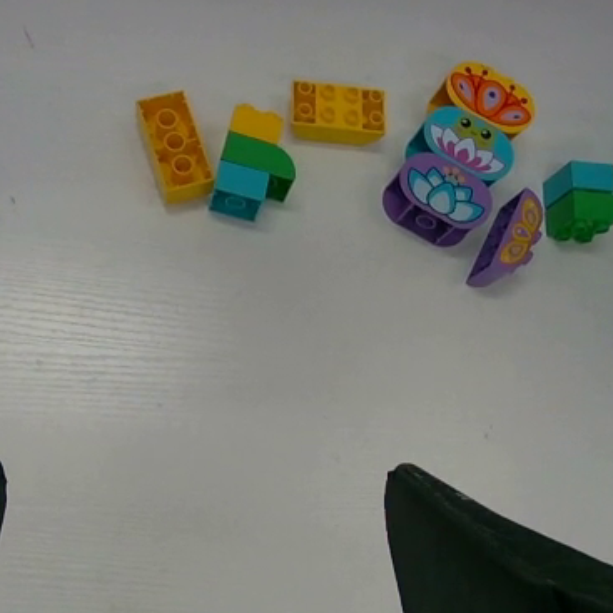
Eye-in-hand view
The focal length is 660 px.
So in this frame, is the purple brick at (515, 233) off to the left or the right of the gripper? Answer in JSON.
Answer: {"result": "right"}
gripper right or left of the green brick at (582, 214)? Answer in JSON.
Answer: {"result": "left"}
